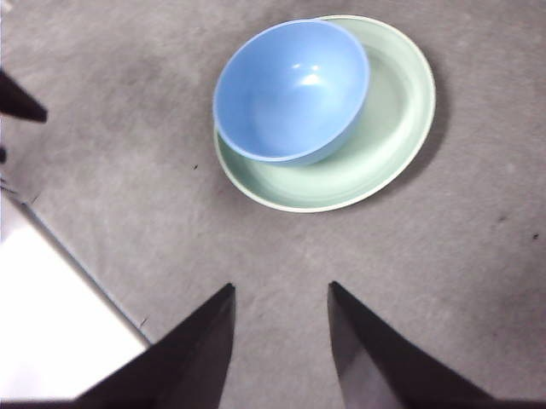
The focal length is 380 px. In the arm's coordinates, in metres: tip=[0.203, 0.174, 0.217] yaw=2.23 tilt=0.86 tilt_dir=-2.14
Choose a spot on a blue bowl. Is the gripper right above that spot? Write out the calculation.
Blue bowl: at (292, 89)
Going straight down, the gripper lands at: (371, 343)
Gap right in the image ≈ -0.053 m
Gap up in the image ≈ 0.233 m
Image right, in the arm's axes = (cos(yaw), sin(yaw)) = (cos(2.23), sin(2.23)) = (-0.612, 0.790)
Image up, in the arm's axes = (-sin(yaw), cos(yaw)) = (-0.790, -0.612)
Move = gap right × image right + gap up × image up = -0.053 × (-0.612, 0.790) + 0.233 × (-0.790, -0.612) = (-0.152, -0.184) m
Goal = tip + move = (0.203, 0.174) + (-0.152, -0.184) = (0.051, -0.010) m
Length of the move = √((-0.152)² + (-0.184)²) = 0.239 m
Lined up (within 0.02 m)? 0.239 ≥ 0.02, so no
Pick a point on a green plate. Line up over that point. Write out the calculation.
Green plate: at (388, 128)
Going straight down, the gripper lands at: (371, 343)
Gap right in the image ≈ 0.032 m
Gap up in the image ≈ 0.175 m
Image right, in the arm's axes = (cos(yaw), sin(yaw)) = (cos(2.23), sin(2.23)) = (-0.612, 0.790)
Image up, in the arm's axes = (-sin(yaw), cos(yaw)) = (-0.790, -0.612)
Move = gap right × image right + gap up × image up = 0.032 × (-0.612, 0.790) + 0.175 × (-0.790, -0.612) = (-0.158, -0.082) m
Goal = tip + move = (0.203, 0.174) + (-0.158, -0.082) = (0.045, 0.092) m
Length of the move = √((-0.158)² + (-0.082)²) = 0.178 m
Already lined up (within 0.02 m)? 0.178 ≥ 0.02, so no
